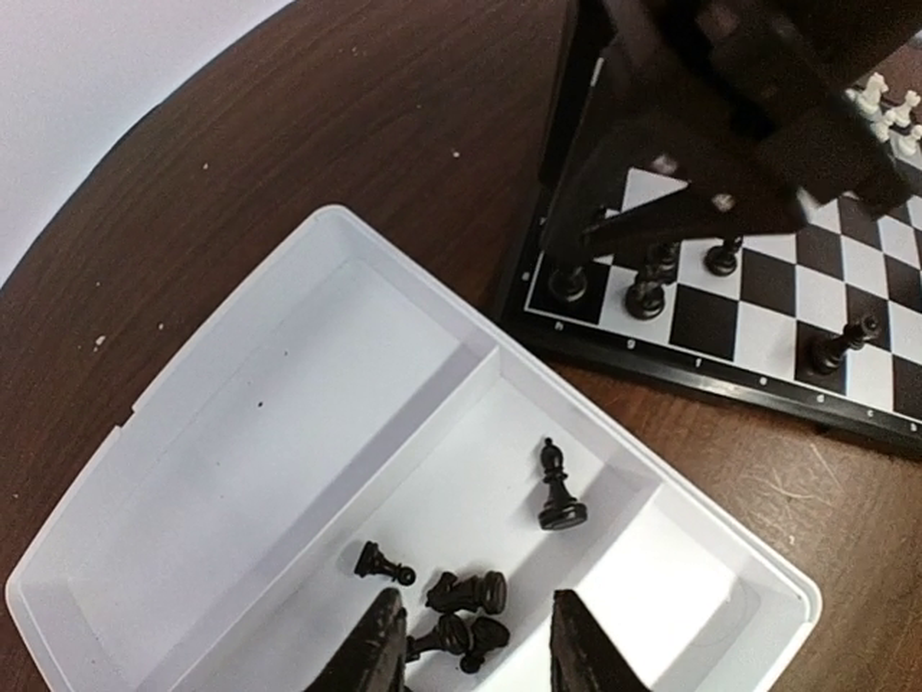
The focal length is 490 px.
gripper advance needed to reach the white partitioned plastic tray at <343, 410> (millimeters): 122
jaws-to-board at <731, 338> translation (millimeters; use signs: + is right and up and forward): (+112, +15, +121)
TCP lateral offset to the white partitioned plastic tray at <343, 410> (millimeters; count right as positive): -61
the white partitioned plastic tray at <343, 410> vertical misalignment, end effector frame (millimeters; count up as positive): -21
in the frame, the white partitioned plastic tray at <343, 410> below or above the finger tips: above
